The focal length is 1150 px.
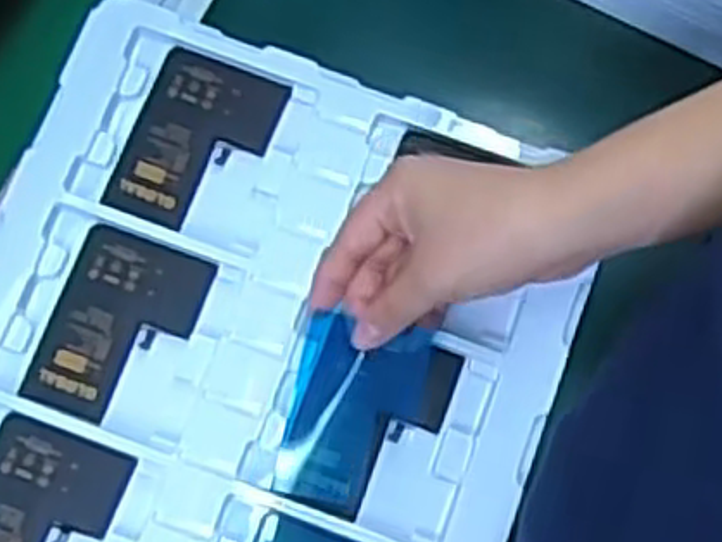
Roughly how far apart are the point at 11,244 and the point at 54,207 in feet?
0.089

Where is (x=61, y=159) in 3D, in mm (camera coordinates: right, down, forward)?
(-147, -55, 565)

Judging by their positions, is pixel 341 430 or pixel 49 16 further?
pixel 49 16

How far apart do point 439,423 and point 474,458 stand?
0.023 metres

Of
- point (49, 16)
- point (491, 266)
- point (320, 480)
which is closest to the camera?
point (491, 266)

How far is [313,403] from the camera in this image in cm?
54.2

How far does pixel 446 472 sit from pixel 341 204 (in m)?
0.138

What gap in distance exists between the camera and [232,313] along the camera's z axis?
551mm

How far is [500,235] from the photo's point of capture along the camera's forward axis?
0.470 meters

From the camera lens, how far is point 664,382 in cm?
31.7

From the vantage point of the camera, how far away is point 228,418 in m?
0.539

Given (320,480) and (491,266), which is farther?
(320,480)

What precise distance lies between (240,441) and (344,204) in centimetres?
12.4

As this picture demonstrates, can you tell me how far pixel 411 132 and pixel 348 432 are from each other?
0.154m

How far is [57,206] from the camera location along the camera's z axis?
55.9cm

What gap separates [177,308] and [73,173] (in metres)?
0.084

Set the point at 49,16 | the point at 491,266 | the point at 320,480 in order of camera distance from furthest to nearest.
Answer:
the point at 49,16 > the point at 320,480 > the point at 491,266

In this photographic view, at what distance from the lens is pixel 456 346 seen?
1.815 feet

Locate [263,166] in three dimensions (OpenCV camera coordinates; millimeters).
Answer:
(-48, -52, 572)

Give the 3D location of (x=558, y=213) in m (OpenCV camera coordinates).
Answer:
(0.078, -0.023, 0.457)

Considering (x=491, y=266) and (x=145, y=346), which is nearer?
(x=491, y=266)

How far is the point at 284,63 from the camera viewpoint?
0.582 meters

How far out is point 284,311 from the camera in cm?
55.0
